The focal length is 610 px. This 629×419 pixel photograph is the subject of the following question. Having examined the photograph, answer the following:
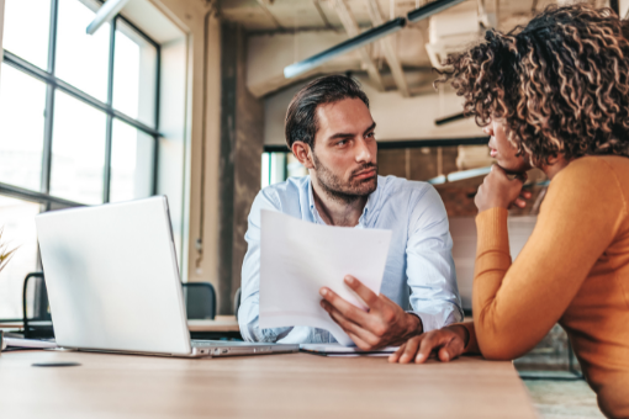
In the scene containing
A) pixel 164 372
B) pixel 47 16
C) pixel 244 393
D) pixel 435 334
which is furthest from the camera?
pixel 47 16

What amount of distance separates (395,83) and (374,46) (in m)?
1.06

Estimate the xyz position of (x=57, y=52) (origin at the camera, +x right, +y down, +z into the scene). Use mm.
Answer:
(-2024, -1238, 4771)

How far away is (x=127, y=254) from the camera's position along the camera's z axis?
1.18 m

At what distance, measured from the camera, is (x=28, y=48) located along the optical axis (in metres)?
4.45

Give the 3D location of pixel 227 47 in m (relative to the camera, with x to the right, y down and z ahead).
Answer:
(-1.01, -1.89, 7.05)

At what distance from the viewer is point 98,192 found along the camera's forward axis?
526 cm

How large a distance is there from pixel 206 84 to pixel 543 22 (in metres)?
5.76

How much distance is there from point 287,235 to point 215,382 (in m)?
0.31

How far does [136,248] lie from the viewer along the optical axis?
116 centimetres

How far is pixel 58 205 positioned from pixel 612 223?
4455mm

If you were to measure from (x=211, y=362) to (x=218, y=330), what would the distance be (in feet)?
5.04

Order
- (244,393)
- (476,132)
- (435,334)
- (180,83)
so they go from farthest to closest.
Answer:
(476,132) > (180,83) > (435,334) > (244,393)

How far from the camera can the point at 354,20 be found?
607cm

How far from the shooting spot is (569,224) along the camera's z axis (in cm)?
102

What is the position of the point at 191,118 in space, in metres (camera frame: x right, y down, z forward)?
(-1.28, -0.95, 6.32)

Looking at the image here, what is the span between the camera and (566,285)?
40.2 inches

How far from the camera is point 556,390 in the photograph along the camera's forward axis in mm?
5375

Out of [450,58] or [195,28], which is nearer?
[450,58]

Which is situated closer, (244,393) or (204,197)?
(244,393)

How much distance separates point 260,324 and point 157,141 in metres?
5.58

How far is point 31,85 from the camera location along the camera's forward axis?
4469 millimetres

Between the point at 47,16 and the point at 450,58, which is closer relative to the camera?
the point at 450,58
